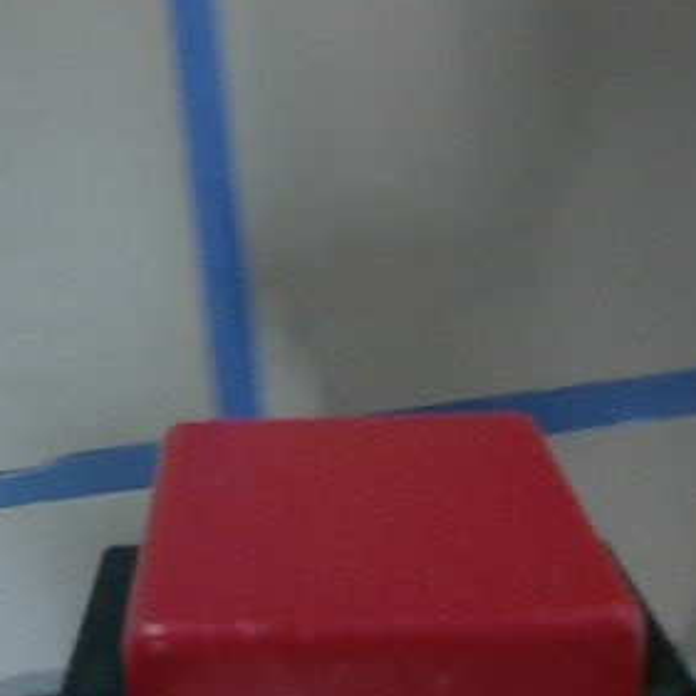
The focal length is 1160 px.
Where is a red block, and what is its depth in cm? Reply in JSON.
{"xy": [380, 598], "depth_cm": 12.3}
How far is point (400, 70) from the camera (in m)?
0.248
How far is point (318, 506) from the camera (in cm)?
14.0
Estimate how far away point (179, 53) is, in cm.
24.8
